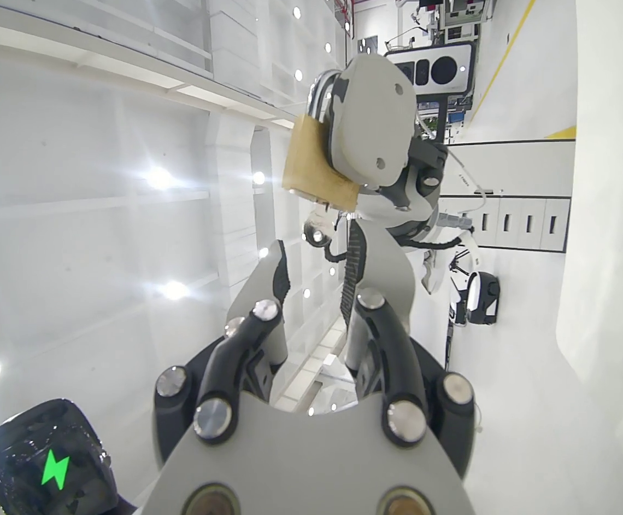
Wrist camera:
Would you say the smooth yellow lock at column 311, row 168 lies more than 0.2 m from where the camera is? True or false?
=> false
Distance of the surface at column 558, row 41 from the lens in meters? No need to be exact.
=> 1.7
how far away is the surface at column 92, row 239 from the smooth yellow lock at column 311, row 168
(in meters) No need to be exact.
=> 3.4
